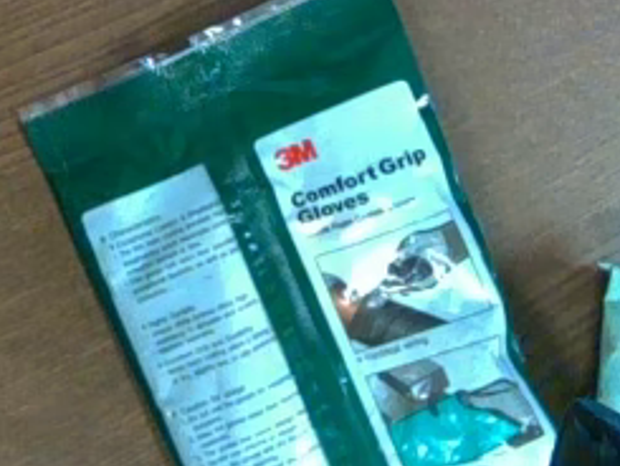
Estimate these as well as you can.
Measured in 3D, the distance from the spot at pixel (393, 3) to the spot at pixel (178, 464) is 20 cm.
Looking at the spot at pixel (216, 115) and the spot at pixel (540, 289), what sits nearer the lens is the spot at pixel (216, 115).
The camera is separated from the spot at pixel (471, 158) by 34 cm.
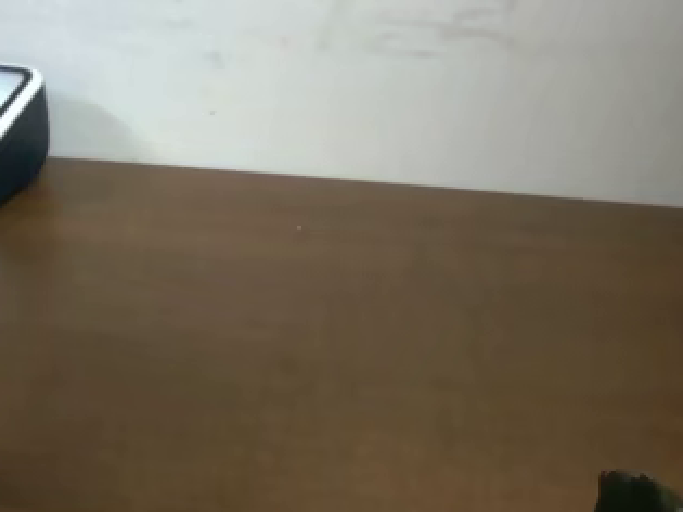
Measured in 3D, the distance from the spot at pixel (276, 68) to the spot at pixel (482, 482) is 37 cm.
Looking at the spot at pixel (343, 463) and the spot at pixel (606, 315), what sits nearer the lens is the spot at pixel (343, 463).
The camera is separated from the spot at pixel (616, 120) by 61 cm.
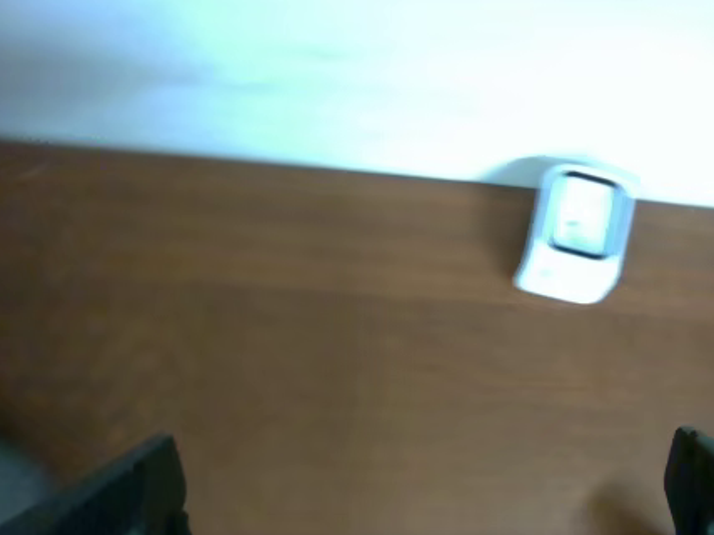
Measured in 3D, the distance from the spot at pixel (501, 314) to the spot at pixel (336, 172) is 25 cm.
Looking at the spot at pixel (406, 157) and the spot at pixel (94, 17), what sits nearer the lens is the spot at pixel (94, 17).
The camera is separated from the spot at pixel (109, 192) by 62 cm.
